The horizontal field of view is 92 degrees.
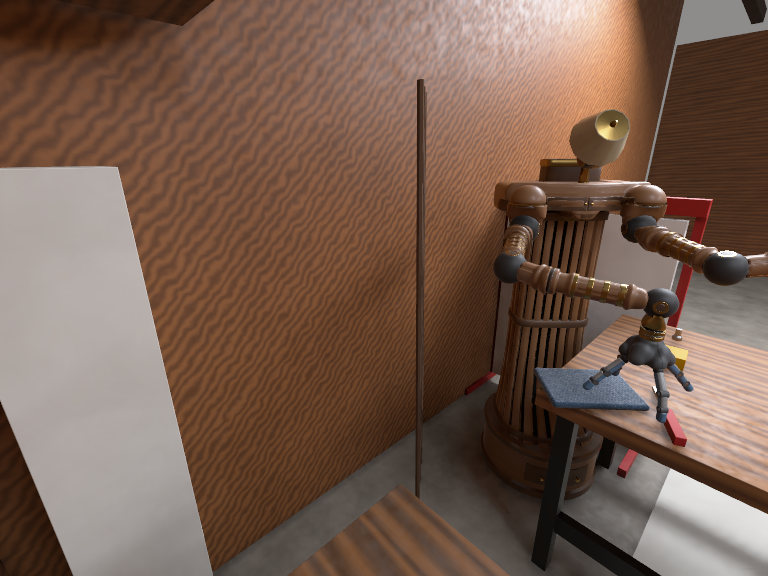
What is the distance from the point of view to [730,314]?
3.977 meters

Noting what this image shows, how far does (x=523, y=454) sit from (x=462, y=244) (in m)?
1.159

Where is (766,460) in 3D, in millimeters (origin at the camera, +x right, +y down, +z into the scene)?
(1016, 458, 986)

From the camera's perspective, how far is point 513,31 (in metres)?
2.049

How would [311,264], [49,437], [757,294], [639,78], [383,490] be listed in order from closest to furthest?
[49,437] < [311,264] < [383,490] < [639,78] < [757,294]

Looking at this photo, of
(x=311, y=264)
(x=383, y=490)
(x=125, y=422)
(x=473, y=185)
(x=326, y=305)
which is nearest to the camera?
(x=125, y=422)

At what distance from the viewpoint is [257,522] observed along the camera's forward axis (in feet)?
5.367

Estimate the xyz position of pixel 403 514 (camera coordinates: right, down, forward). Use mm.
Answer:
(41, 481, 789)

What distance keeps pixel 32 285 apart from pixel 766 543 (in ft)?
9.086

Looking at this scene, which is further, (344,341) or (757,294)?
(757,294)

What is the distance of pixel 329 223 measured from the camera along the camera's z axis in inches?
59.77

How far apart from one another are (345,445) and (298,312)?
2.720 ft

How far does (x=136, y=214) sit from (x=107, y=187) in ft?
0.885

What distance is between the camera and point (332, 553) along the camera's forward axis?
713 millimetres

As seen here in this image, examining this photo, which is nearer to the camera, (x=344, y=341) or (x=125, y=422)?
(x=125, y=422)

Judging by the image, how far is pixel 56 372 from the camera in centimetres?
82.5

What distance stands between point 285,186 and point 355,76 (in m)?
0.521

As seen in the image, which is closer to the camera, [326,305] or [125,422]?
[125,422]

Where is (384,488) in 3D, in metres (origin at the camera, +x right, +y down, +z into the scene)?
(0.003, 1.037, 1.920)

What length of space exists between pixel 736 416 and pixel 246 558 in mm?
1897

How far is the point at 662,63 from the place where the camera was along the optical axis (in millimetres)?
3935

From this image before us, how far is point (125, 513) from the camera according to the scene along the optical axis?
1002mm

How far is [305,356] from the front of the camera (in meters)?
1.598
